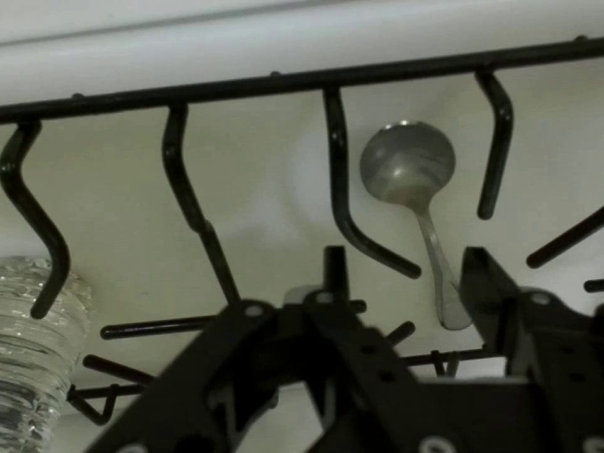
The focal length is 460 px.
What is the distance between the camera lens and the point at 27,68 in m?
0.179

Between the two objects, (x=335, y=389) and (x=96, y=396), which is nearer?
(x=335, y=389)

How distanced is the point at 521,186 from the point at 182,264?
183 millimetres

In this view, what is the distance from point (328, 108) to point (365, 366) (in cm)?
10.0

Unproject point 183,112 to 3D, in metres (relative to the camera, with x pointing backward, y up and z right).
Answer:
(-0.169, 0.041, -0.043)

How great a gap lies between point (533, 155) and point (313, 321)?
0.159m

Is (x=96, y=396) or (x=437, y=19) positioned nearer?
(x=437, y=19)

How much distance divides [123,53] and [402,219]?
0.150 metres

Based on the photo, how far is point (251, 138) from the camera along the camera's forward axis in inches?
8.04

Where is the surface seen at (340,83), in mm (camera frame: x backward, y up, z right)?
(-166, 51, 14)

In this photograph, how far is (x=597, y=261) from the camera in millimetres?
268

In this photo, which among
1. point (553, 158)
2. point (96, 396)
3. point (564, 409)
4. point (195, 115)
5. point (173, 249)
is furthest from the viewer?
point (96, 396)

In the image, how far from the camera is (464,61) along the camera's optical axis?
163mm

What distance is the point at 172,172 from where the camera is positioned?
160 millimetres

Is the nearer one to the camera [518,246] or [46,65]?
[46,65]

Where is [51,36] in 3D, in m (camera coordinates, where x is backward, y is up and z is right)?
(-0.177, 0.072, -0.094)

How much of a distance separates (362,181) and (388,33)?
0.069m

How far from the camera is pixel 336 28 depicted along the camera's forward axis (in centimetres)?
17.2

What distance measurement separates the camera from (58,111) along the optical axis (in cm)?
17.4

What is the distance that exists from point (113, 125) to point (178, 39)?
0.048m

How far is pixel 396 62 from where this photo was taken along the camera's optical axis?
0.166 m

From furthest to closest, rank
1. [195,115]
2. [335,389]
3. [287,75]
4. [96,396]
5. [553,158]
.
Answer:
[96,396]
[553,158]
[195,115]
[287,75]
[335,389]

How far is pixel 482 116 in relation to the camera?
201 mm
